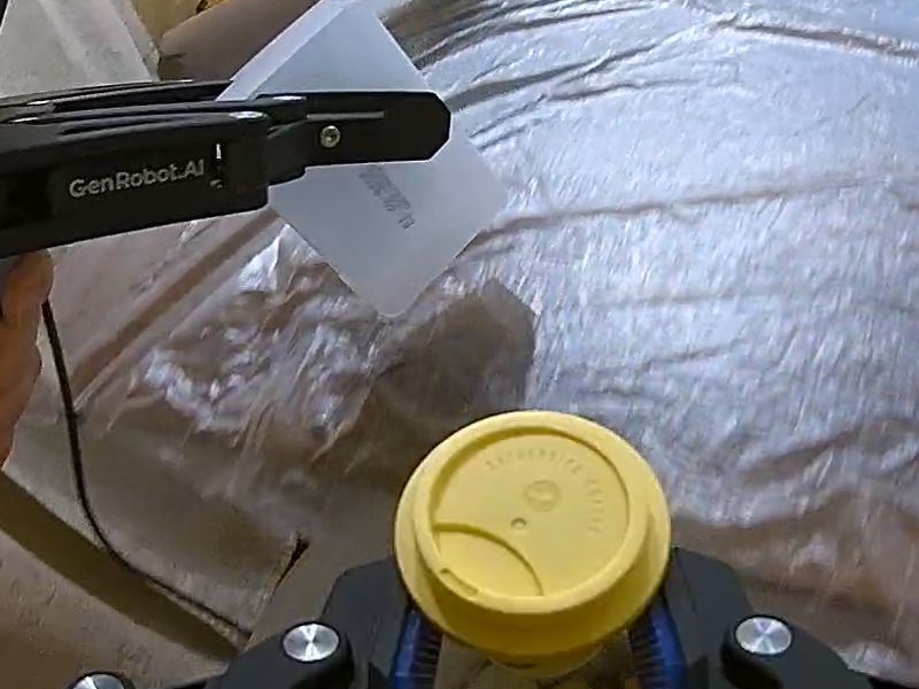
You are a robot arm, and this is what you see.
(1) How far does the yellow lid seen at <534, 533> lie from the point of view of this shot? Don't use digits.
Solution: Eighty-three millimetres
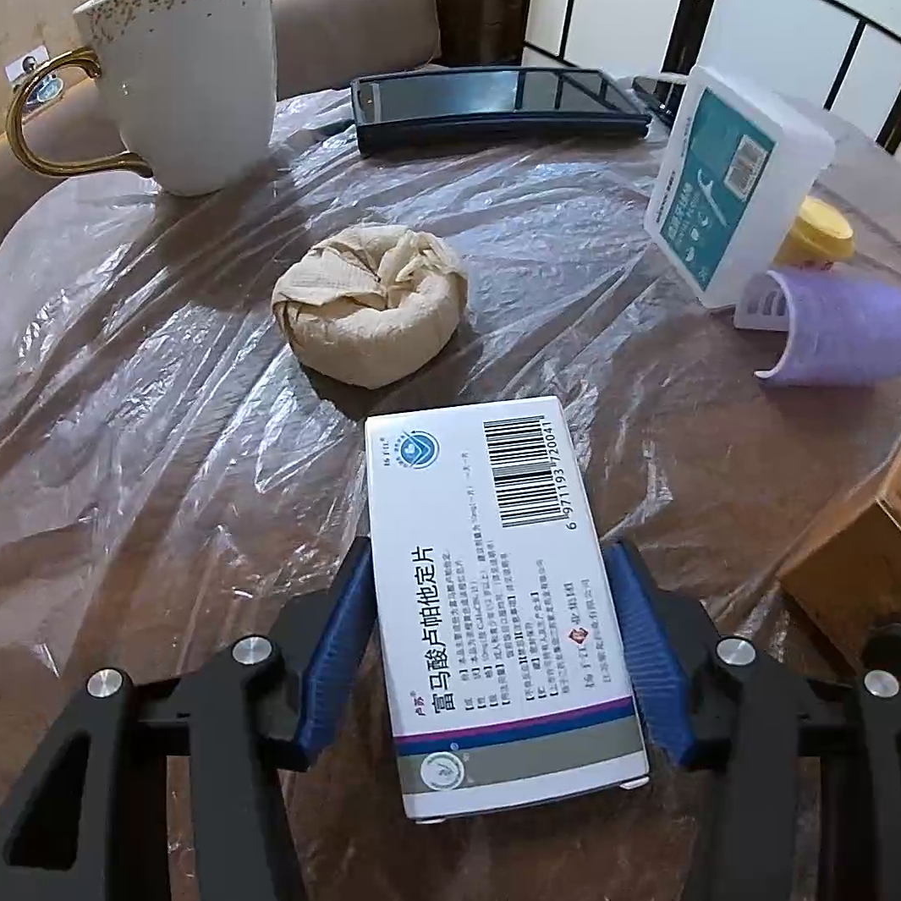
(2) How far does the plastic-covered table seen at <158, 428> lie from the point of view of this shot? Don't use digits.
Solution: One hundred thirty-seven millimetres
